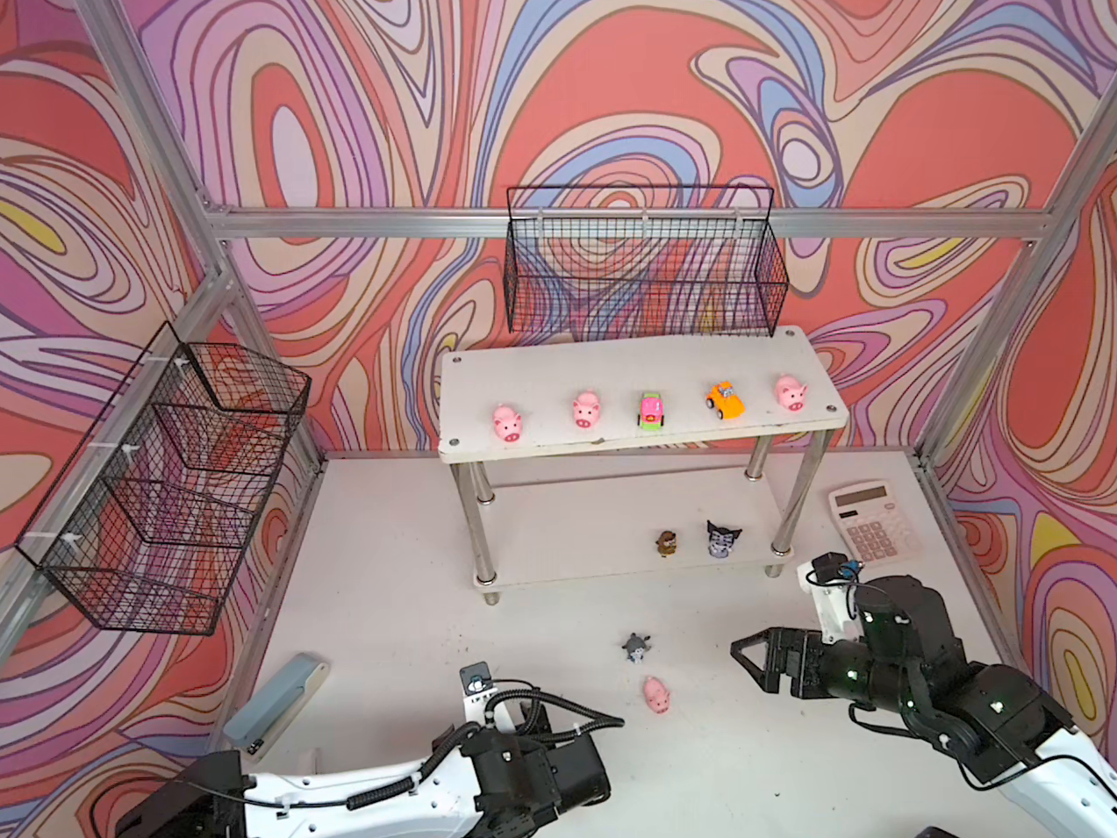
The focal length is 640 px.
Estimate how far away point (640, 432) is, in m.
0.769
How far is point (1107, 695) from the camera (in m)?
0.839
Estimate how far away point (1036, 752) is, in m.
0.475
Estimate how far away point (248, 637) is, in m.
1.039
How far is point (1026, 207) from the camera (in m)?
0.916
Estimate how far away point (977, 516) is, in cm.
112.8
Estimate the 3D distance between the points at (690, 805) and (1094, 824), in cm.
47.3
